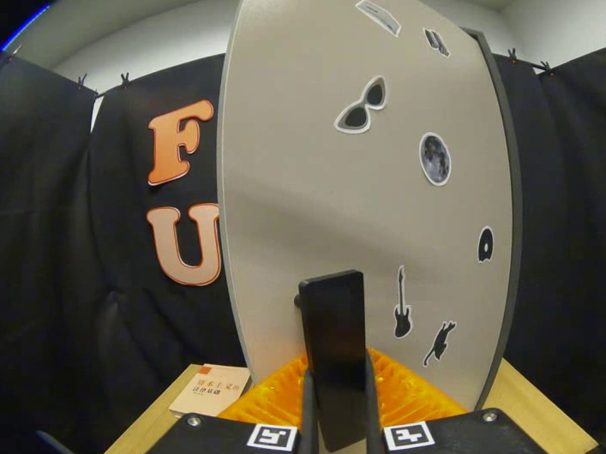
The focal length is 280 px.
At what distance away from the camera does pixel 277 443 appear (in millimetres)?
60

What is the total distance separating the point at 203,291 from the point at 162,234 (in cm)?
24.8

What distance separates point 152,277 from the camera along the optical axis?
844 millimetres

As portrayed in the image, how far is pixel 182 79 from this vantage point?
85.4 centimetres

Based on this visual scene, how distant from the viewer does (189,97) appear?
838mm

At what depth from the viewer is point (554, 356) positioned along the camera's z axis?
682 mm

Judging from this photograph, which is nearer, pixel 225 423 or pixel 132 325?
pixel 225 423

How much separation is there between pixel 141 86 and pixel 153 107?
199mm

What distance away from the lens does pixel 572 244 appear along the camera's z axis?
2.270ft

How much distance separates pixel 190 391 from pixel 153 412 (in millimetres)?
186

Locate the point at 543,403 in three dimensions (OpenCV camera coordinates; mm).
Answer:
(425, 379, 261)

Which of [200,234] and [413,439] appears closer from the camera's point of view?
[413,439]

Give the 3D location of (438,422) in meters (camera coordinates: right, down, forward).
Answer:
(0.040, 0.072, 0.060)

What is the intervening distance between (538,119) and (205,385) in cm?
148.3

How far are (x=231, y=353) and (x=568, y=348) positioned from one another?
4.376ft

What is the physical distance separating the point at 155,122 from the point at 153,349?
93.2 centimetres

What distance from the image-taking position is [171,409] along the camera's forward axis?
45.7 cm

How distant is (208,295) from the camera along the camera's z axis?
805 millimetres

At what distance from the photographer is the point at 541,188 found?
0.736 m

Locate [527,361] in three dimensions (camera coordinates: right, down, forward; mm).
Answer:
(873, 622, 725)
